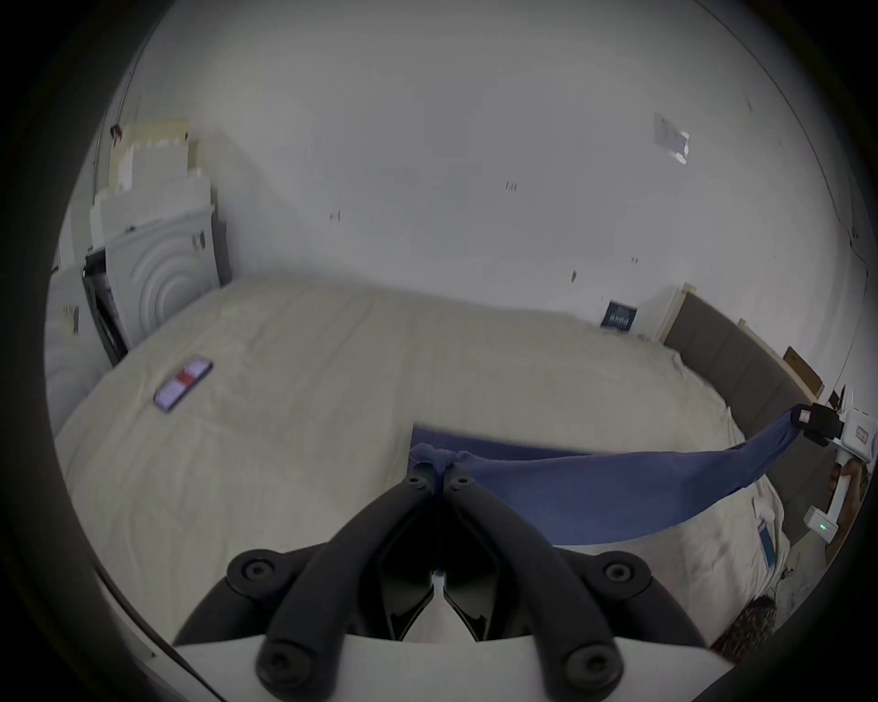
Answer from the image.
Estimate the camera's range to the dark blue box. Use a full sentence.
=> The dark blue box appears at a camera distance of 40.2 in.
